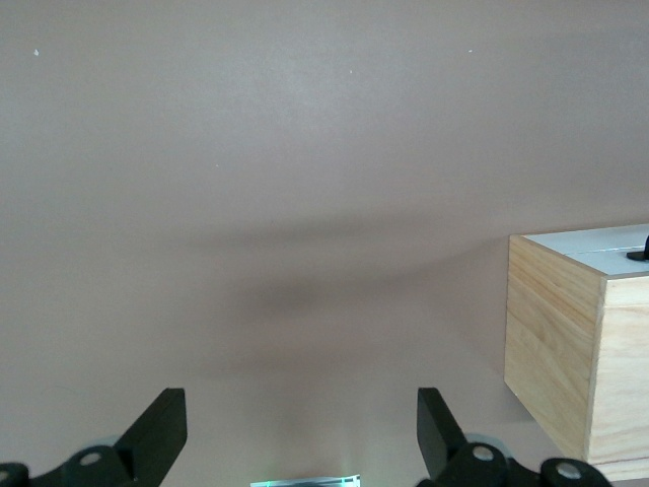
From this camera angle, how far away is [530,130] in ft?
1.791

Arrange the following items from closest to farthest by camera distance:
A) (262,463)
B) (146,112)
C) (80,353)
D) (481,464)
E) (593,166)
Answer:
(481,464)
(146,112)
(593,166)
(80,353)
(262,463)

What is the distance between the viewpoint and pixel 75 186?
0.535 m

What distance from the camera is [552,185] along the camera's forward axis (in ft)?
1.866

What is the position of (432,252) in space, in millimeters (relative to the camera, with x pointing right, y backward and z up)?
(157, -588, -6)

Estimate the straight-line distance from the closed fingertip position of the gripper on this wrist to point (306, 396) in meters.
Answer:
0.513

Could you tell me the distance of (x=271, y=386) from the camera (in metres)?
0.634

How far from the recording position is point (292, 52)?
1.652ft

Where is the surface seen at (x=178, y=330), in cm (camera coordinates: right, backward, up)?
(-22.8, -60.0, -12.6)

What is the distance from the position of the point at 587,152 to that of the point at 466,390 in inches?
16.22

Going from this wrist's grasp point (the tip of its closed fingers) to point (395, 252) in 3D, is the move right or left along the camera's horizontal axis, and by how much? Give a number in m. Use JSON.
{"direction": "right", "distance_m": 0.112}

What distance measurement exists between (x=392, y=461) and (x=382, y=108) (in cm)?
58.9

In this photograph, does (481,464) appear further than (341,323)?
No

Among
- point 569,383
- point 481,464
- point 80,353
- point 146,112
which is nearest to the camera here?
point 481,464

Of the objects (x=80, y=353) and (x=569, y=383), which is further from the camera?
(x=80, y=353)

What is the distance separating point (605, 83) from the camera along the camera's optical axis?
53.4 cm

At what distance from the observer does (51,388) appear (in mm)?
617

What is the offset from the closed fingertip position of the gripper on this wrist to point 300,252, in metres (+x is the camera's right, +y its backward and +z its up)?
(-0.029, -0.413, 0.056)

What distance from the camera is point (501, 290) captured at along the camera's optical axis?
611 millimetres

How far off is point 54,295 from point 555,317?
69.4 cm

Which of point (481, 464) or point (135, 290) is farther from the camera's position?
point (135, 290)

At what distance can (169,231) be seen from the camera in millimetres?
559

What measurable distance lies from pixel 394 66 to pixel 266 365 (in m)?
0.478

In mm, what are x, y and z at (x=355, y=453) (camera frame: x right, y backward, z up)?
(48, -680, -357)

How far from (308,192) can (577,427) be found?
44.3 centimetres

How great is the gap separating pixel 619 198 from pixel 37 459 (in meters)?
1.015

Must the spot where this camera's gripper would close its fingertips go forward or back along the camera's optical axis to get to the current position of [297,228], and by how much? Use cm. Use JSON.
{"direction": "forward", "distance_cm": 40.3}
